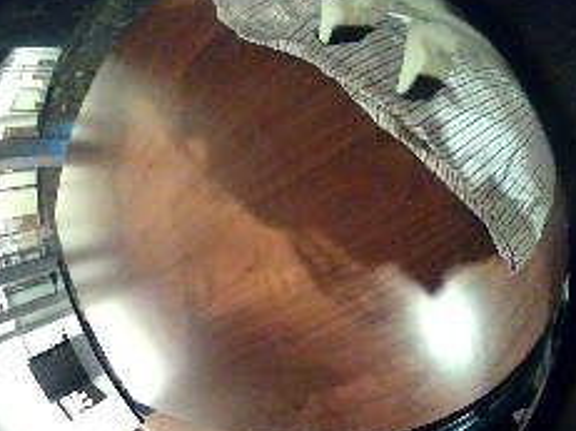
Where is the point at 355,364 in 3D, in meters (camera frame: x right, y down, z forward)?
(0.049, 0.089, 0.094)

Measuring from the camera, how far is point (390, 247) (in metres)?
0.091

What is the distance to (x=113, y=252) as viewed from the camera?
0.535 ft

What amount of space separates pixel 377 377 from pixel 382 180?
0.117 meters

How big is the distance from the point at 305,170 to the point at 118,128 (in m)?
0.215

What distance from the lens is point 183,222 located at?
0.126 metres

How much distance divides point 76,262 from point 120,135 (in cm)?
33.7

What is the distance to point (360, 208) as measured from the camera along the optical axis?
0.095m

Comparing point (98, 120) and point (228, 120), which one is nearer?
point (228, 120)

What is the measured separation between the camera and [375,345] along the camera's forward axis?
9.2 cm

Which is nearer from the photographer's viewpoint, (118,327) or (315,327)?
(315,327)

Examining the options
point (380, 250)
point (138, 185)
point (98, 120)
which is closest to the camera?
point (380, 250)

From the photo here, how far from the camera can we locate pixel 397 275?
90 mm

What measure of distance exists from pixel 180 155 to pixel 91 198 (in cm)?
20.8

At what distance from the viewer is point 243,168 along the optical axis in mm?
111

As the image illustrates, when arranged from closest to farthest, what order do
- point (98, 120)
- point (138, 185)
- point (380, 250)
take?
point (380, 250)
point (138, 185)
point (98, 120)

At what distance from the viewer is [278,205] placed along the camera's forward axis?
106 mm

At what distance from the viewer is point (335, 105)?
0.096 metres

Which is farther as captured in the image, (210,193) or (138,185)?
(138,185)

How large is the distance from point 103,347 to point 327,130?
0.582 m

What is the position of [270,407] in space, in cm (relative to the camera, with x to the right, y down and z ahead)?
(-0.3, 16.5, 10.9)

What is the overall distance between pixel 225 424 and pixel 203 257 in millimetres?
220

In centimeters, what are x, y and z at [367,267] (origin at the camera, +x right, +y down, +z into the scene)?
(4.2, 2.5, 9.4)
